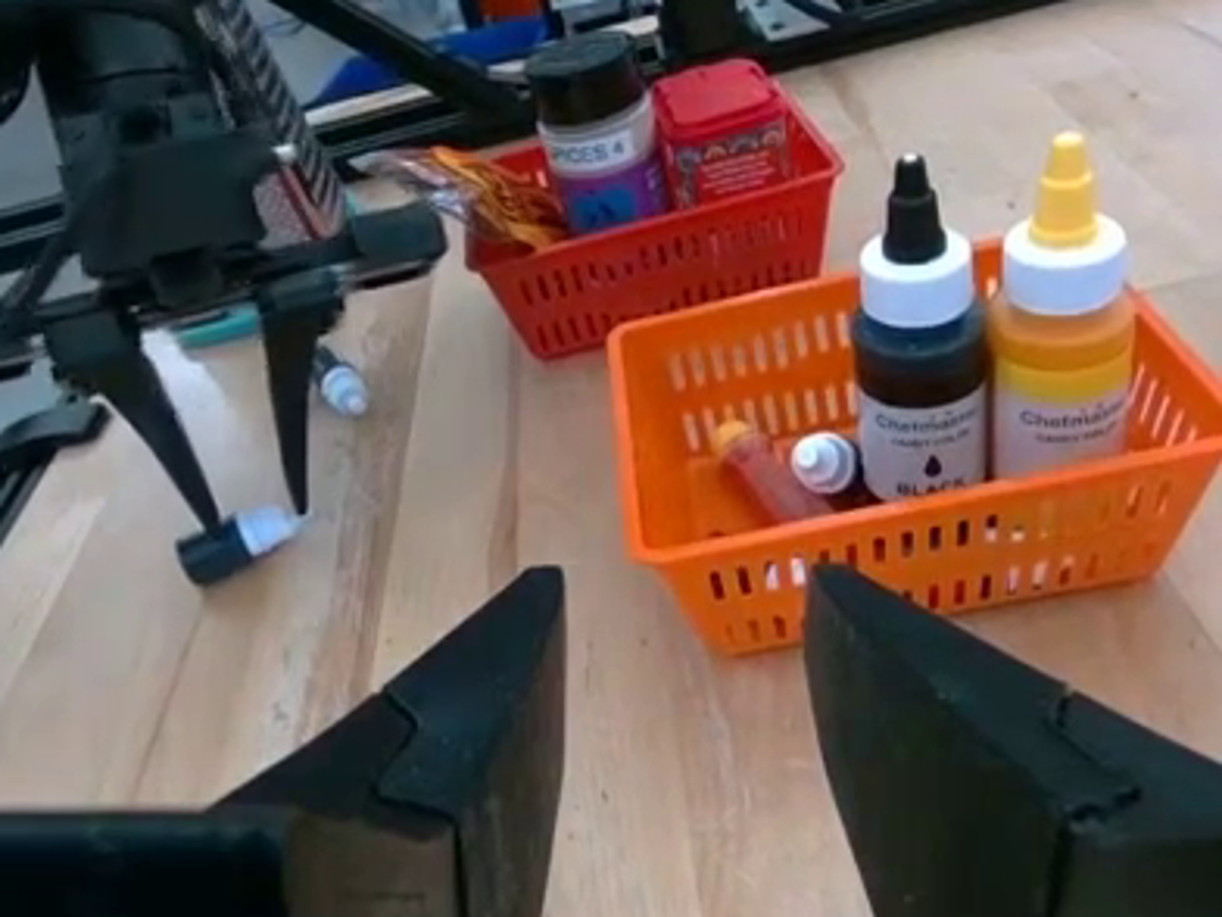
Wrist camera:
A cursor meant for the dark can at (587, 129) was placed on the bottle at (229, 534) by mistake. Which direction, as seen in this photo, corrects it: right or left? right
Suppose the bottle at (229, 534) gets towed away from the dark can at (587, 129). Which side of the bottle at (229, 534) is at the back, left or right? right
